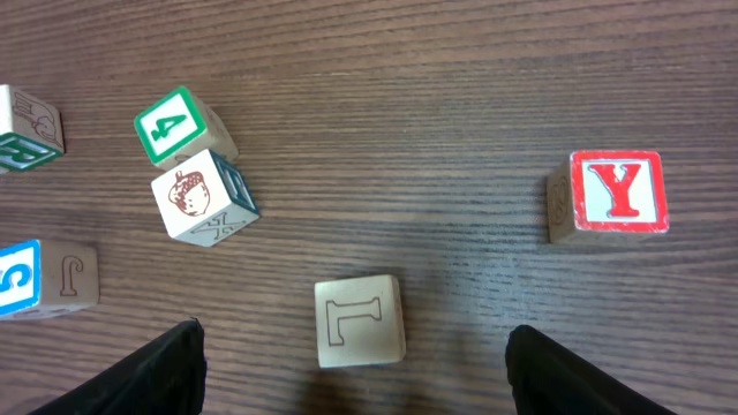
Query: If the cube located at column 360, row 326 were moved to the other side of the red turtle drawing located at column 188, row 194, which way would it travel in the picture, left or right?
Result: left
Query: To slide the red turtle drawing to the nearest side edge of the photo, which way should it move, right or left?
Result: left
